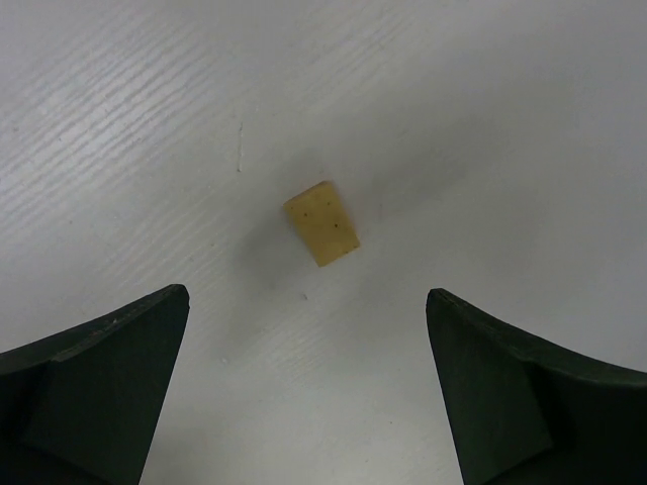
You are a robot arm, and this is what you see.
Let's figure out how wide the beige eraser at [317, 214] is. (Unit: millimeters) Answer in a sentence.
To grasp the beige eraser at [317, 214], the gripper must open about 21 millimetres.
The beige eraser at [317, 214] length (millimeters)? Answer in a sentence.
The estimate for the length of the beige eraser at [317, 214] is 32 millimetres.
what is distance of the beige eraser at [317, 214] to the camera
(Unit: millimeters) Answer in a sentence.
The beige eraser at [317, 214] has a depth from the camera of 166 millimetres.
